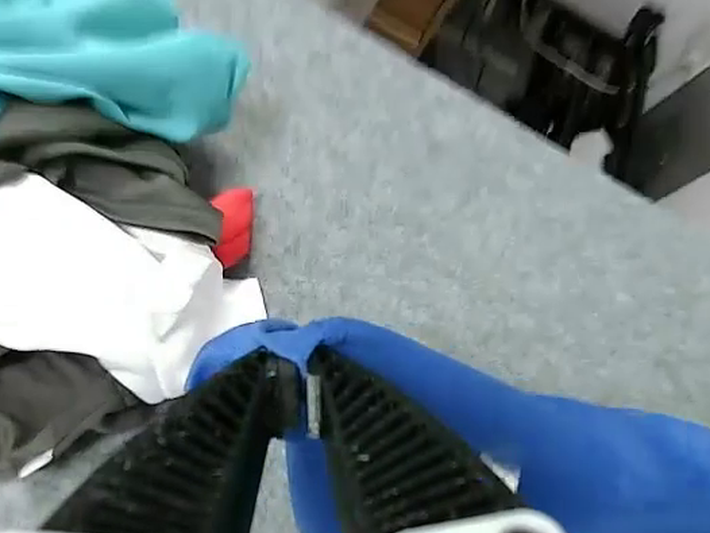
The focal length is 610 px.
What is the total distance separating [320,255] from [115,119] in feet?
0.554

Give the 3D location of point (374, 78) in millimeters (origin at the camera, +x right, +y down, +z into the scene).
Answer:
(16, -155, 506)

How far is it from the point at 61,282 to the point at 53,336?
2.5cm

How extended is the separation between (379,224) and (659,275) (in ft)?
0.756

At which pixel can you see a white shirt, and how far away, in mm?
(60, 275), 274 mm

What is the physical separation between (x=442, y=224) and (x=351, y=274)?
0.086 metres

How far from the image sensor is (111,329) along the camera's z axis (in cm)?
27.7

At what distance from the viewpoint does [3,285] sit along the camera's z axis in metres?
0.269

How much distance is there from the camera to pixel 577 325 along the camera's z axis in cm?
45.7

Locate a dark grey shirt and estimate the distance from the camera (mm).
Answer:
(99,167), 299 mm

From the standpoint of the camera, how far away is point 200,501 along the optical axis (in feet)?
0.282

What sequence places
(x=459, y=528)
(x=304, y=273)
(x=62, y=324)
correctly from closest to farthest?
(x=459, y=528) → (x=62, y=324) → (x=304, y=273)

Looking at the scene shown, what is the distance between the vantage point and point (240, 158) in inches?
17.32

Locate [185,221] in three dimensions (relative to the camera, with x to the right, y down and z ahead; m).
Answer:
(-0.084, -0.022, 0.299)

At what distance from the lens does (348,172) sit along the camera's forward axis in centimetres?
46.0

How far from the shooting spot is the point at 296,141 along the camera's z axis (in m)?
0.459

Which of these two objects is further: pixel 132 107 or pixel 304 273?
pixel 304 273

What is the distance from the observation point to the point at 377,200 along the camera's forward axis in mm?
456

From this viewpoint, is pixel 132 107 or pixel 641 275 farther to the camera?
pixel 641 275

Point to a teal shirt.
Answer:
(72, 46)
